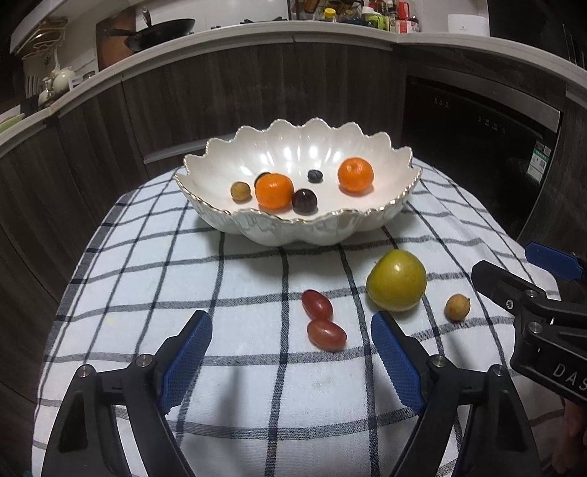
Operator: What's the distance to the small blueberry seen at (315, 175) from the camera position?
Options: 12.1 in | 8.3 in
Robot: 12.1 in
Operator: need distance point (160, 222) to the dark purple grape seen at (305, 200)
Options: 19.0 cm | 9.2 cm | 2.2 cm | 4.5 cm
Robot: 19.0 cm
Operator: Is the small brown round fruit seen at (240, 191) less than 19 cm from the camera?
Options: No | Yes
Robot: No
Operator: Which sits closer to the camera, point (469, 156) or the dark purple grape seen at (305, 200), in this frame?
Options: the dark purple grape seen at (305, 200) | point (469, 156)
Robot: the dark purple grape seen at (305, 200)
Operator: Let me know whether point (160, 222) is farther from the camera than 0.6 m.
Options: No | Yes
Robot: No
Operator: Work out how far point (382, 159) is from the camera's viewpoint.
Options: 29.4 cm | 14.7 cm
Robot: 29.4 cm
